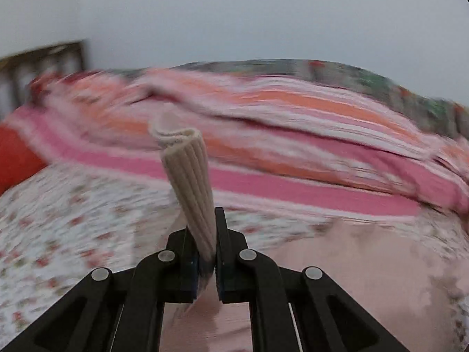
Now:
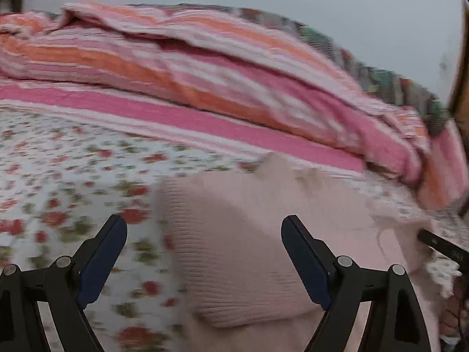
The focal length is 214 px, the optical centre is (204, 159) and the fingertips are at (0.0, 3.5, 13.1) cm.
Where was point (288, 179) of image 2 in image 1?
[347, 241]
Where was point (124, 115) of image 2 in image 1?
[216, 187]
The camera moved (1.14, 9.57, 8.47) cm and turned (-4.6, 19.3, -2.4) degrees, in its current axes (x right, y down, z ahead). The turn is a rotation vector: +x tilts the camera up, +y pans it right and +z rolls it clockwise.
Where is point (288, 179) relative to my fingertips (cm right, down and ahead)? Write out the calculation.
Same point in image 1: (347, 241)
Lens distortion: too large to triangulate
Depth ~ 28.4 cm
Right of the camera ~ 11.8 cm
Down from the camera ~ 2.8 cm
Offset = (right, down, depth) - fingertips = (11.8, 2.8, 28.4) - (0.0, 3.5, 13.1) = (11.8, -0.7, 15.3) cm
Between the fingers? no
